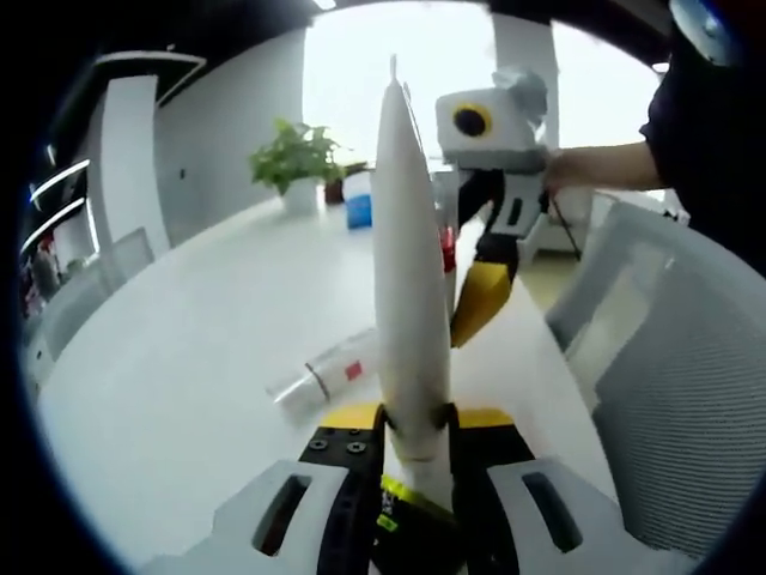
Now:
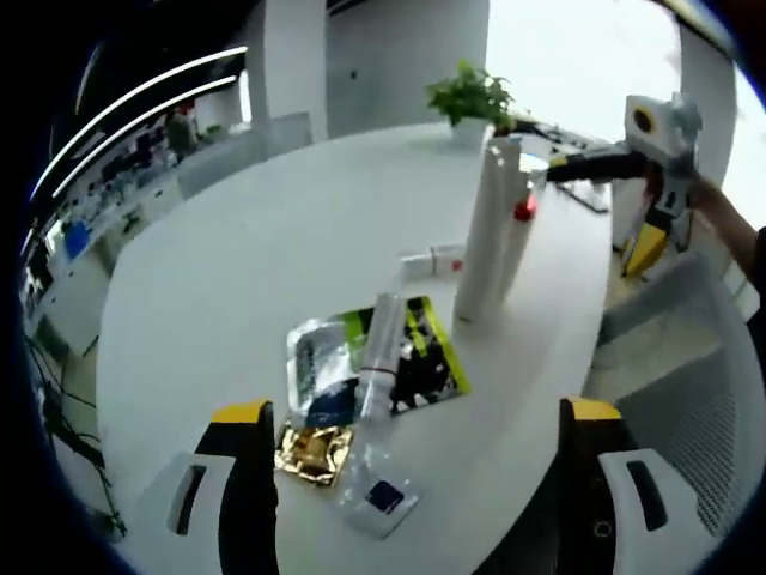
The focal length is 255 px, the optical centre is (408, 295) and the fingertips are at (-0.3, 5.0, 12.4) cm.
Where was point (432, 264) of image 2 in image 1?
[319, 385]
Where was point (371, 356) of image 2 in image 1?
out of view
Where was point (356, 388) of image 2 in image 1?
out of view
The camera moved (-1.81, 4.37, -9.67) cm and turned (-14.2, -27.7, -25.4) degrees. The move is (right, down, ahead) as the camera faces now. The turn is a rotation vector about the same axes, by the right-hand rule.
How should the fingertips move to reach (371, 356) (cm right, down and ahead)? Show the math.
In image 1: out of view, so can't triangulate
Depth ≈ 19.9 cm
Right of the camera = (x − centre x) × depth ÷ focal length = (371 − 408) × 19.9 ÷ 255 = -2.9 cm
Down from the camera = (y − centre y) × depth ÷ focal length = (356 − 295) × 19.9 ÷ 255 = 4.8 cm
Offset = (right, down, depth) − fingertips = (-2.9, 4.8, 19.9) − (-0.3, 5.0, 12.4) = (-2.6, -0.2, 7.5) cm
Is that point where the fingertips would close? no
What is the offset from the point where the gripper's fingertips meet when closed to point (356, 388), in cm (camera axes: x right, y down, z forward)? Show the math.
In image 1: out of view, so can't triangulate
Depth ≈ 20.6 cm
Right of the camera ≈ -4.5 cm
Down from the camera ≈ 8.0 cm
Offset = (right, down, depth) − fingertips = (-4.5, 8.0, 20.6) − (-0.3, 5.0, 12.4) = (-4.2, 3.0, 8.2) cm
Is that point where the fingertips would close? no
